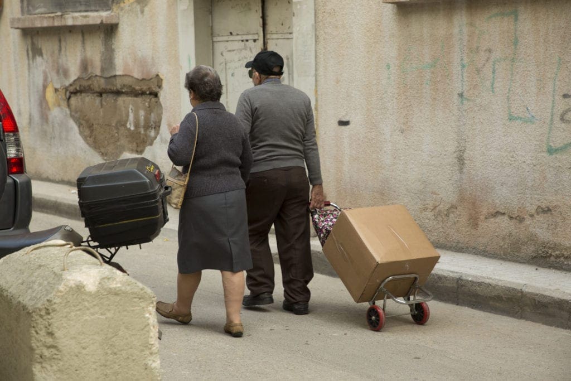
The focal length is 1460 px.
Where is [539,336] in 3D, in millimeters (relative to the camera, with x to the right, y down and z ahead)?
(1577, 907, 9056)

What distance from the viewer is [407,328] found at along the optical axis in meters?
9.28

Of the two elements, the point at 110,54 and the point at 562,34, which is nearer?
the point at 562,34

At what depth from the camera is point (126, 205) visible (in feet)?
25.7

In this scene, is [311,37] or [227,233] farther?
[311,37]

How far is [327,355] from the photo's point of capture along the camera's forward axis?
8.29 metres

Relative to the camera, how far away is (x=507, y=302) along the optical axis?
9902 mm

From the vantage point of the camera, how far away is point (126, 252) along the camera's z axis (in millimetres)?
13214

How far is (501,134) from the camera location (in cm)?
1128

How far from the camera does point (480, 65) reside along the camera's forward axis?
11470mm

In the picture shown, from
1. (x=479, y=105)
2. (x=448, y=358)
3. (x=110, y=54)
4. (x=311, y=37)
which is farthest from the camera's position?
(x=110, y=54)

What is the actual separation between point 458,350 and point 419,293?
3.87 ft

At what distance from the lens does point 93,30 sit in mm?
18113

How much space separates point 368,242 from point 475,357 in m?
1.09

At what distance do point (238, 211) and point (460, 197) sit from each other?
3536mm

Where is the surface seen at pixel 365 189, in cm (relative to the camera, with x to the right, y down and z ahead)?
(72, -1, 1308)

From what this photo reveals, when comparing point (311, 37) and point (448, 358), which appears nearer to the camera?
point (448, 358)

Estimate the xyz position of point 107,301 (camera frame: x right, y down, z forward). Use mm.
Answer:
(-640, 400, 5260)

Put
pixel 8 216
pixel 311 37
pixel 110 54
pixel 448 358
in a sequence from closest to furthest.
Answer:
pixel 448 358 → pixel 8 216 → pixel 311 37 → pixel 110 54

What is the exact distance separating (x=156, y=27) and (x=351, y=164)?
4386mm

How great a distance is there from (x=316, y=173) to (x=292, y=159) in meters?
0.22

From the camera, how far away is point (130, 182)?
785 centimetres

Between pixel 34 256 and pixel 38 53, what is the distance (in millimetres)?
14062
